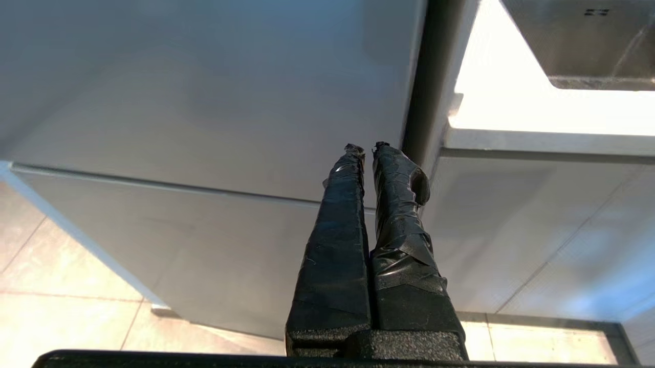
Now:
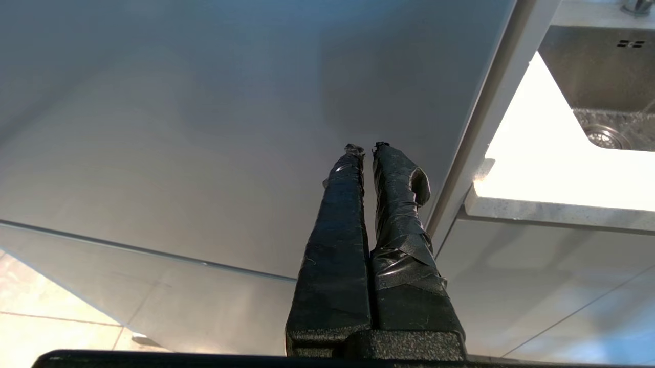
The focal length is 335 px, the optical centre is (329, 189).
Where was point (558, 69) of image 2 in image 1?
[534, 39]
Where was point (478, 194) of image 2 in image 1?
[452, 126]
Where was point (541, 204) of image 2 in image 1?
[506, 132]
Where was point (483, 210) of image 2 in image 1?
[459, 142]
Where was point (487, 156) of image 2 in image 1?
[456, 91]
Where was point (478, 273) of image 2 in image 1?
[464, 214]
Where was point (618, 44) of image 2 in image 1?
[585, 12]
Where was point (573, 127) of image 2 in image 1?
[537, 77]
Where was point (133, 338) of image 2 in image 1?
[152, 310]
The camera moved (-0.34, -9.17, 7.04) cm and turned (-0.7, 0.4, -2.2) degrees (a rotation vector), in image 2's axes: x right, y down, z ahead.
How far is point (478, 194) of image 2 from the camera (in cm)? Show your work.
In image 1: (452, 126)
Lens distortion: small
With the camera's turn undone = (452, 126) rotated by (0.7, -0.4, 2.2) degrees = (452, 127)
Parallax in y = 127 - 194 = -67 px
Pixels from centre = 127 - 189 = -62 px
Depth = (focal length · move down - pixels from centre · move ahead) / parallax = (335 · (-9.17) - (-62) · 7.04) / (-67) = (-3071.95 - (-436.48)) / (-67) = -2635.47 / (-67) = 39.3 cm
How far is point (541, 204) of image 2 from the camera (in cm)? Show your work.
In image 1: (506, 132)
Lens distortion: small
With the camera's turn undone = (506, 132) rotated by (0.7, -0.4, 2.2) degrees = (506, 135)
Parallax in y = 135 - 204 = -69 px
Pixels from centre = 135 - 189 = -54 px
Depth = (focal length · move down - pixels from centre · move ahead) / parallax = (335 · (-9.17) - (-54) · 7.04) / (-69) = (-3071.95 - (-380.16)) / (-69) = -2691.79 / (-69) = 39.0 cm
